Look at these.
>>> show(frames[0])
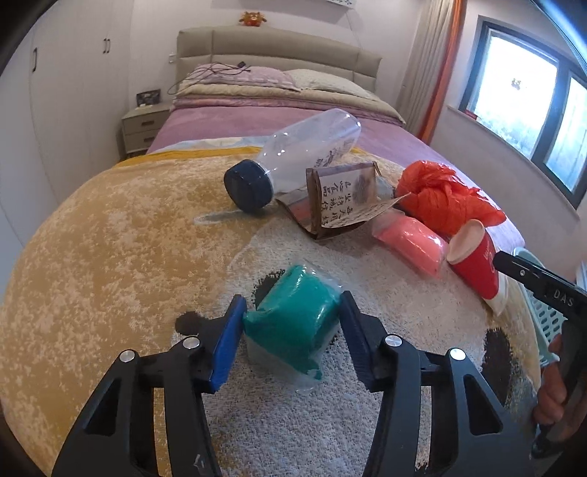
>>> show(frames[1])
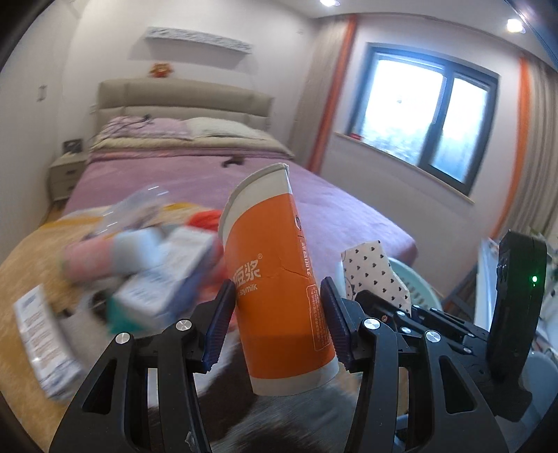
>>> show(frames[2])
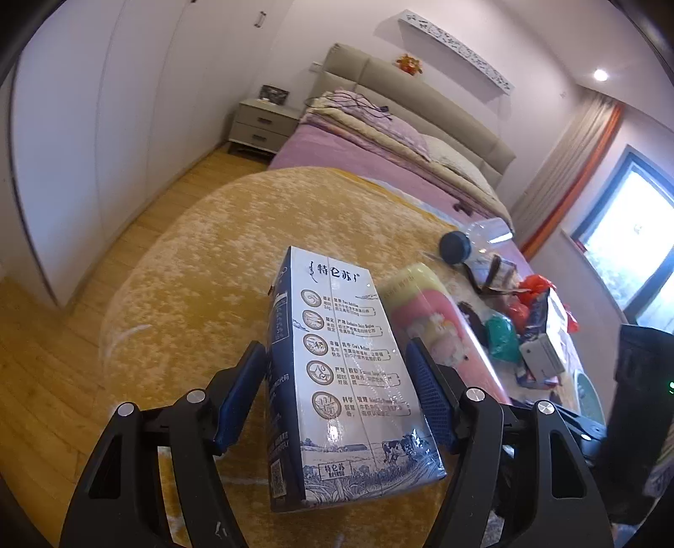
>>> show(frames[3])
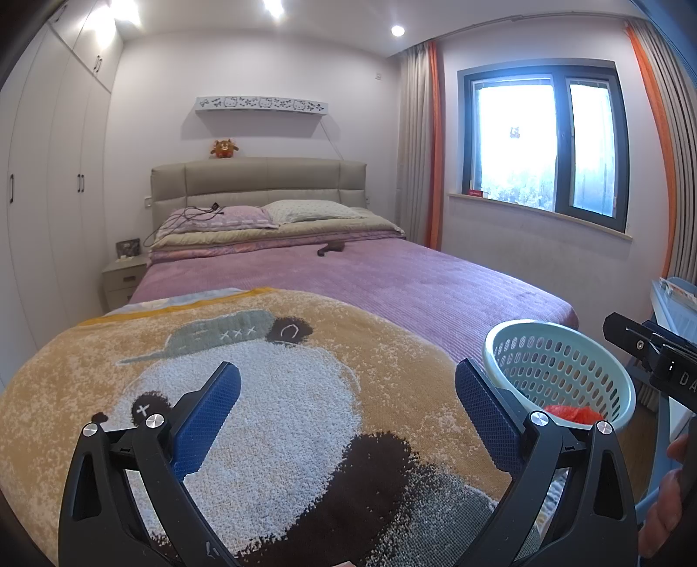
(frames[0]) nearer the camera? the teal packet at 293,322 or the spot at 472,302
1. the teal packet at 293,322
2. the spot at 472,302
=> 1
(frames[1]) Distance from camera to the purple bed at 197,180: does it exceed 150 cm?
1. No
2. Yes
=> 1
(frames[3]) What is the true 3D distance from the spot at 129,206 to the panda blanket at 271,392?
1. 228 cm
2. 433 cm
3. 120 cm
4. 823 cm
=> 1
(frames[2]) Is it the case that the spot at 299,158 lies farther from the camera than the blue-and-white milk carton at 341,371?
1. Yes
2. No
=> 1
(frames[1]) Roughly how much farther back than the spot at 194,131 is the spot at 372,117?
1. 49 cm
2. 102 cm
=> 1
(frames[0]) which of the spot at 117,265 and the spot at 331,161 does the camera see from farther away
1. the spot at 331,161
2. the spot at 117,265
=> 1
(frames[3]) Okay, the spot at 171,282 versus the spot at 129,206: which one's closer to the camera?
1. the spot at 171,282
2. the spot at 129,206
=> 1
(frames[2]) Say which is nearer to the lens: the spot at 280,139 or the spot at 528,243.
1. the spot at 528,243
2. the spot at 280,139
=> 2
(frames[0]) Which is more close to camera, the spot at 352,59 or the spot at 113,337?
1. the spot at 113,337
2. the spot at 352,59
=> 1
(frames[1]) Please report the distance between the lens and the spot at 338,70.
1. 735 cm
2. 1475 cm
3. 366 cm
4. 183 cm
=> 4
